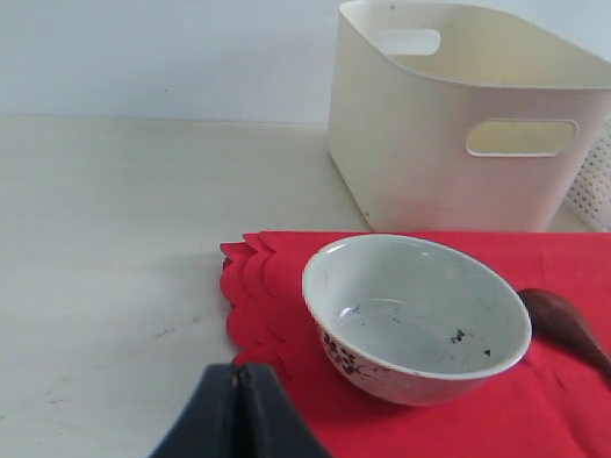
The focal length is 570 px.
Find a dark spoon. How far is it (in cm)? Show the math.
Position in the image: (558, 320)
Edges: (557, 344), (578, 311)
Size in the image = √((578 - 557)² + (344 - 311)²) = 39 px
Real size ≈ 2.5 cm
Depth = focal length · real size / size in the image = 570 · 2.5 / 39 = 36.5 cm
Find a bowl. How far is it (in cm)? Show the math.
Position in the image: (418, 322)
Edges: (323, 348), (502, 278)
Size in the image = √((502 - 323)² + (348 - 278)²) = 192 px
Real size ≈ 11.0 cm
Depth = focal length · real size / size in the image = 570 · 11.0 / 192 = 32.7 cm
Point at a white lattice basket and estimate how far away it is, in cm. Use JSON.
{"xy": [589, 197], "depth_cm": 50.8}
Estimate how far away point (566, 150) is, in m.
0.403
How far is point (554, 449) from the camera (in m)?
0.296
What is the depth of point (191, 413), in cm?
9.3
